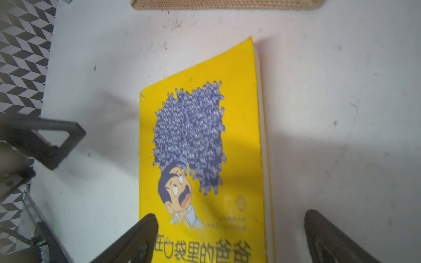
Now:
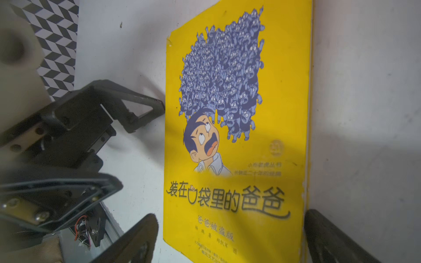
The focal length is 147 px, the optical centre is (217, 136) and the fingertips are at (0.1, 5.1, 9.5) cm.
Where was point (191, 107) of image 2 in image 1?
[165, 159]
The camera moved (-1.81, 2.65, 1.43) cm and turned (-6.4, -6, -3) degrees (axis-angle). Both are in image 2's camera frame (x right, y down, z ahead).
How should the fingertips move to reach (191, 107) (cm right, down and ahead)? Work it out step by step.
In image 1: (165, 159)
Lens distortion: small, but non-square pixels can throw off triangulation
Depth ~ 13.4 cm
Right of the camera ~ -2.4 cm
Down from the camera ~ -2.4 cm
Offset = (right, down, depth) - fingertips = (-2.4, -2.4, 13.4) - (0.1, 5.1, 9.5) = (-2.5, -7.5, 3.9) cm
Between the fingers? no
